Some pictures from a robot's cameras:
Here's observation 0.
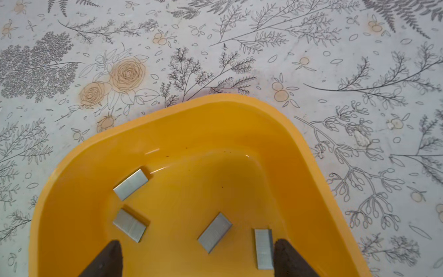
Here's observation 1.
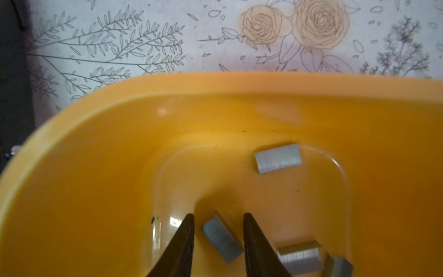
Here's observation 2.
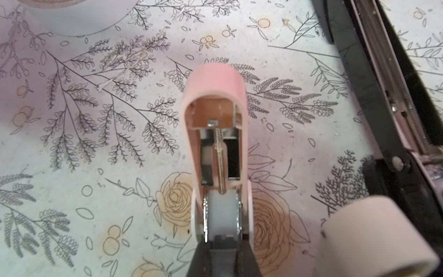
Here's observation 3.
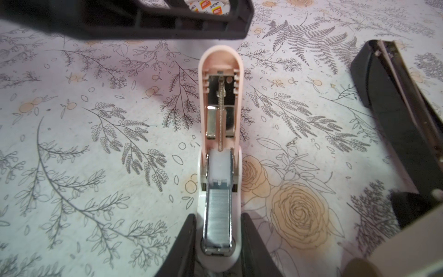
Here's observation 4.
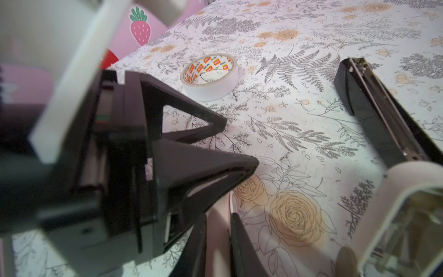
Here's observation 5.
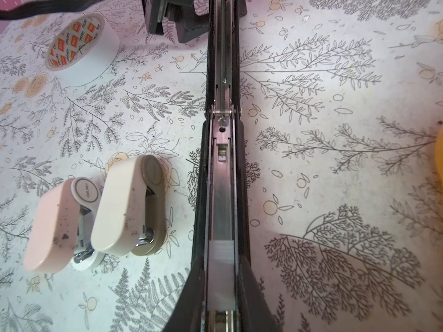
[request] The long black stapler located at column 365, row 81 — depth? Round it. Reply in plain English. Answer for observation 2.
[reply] The camera is 12 cm from the long black stapler located at column 365, row 81.
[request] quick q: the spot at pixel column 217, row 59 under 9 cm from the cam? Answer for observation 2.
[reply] nope
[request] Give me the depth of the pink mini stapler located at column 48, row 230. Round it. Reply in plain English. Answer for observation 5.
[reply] Somewhere near 12 cm.
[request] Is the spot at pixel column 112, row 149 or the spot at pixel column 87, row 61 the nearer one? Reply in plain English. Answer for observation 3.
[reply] The closer one is the spot at pixel column 112, row 149.
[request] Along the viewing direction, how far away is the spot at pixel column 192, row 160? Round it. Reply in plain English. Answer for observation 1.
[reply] The spot at pixel column 192, row 160 sits about 10 cm away.
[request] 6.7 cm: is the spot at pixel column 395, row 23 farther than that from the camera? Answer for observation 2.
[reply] yep
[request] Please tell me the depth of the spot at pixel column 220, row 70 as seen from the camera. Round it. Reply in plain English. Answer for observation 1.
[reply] 11 cm.
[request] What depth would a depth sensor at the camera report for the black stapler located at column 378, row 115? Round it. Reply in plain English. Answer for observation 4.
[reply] Its depth is about 13 cm.
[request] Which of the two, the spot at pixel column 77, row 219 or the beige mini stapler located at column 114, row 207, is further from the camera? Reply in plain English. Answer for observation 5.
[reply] The spot at pixel column 77, row 219, it's more distant.
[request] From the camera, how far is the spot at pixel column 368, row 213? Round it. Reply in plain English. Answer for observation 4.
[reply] Depth: 8 cm.
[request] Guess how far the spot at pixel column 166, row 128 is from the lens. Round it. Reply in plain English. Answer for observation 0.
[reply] Approximately 15 cm.
